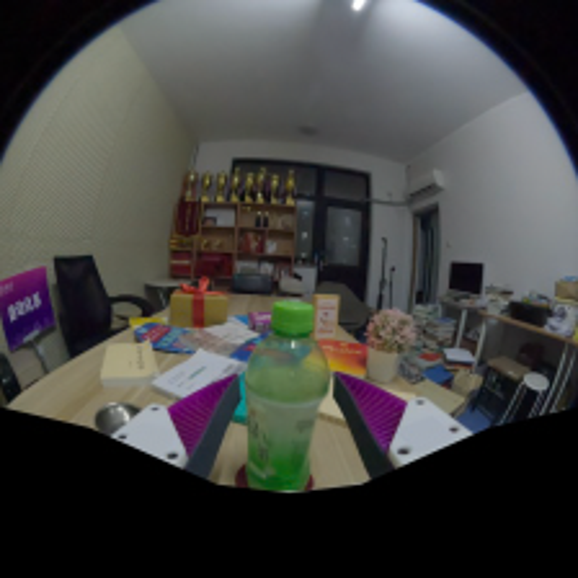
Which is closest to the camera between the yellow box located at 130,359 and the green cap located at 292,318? the green cap
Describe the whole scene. This is a cluttered office-like room seen through a wide-angle lens, with a wooden table covered in books, papers and small items. A green-capped bottle stands between the gripper's purple fingers in the foreground. Behind the table are a black chair, shelves topped with gold trophies, a dark-framed door and a busy desk on the right.
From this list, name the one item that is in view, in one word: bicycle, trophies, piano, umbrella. Trophies
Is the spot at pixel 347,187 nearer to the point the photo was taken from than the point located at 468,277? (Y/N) N
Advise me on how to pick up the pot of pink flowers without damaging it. Grip the pot, not the blooms.
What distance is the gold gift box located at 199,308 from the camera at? 69 centimeters
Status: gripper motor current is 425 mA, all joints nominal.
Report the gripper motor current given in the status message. The gripper motor current is 425 mA.
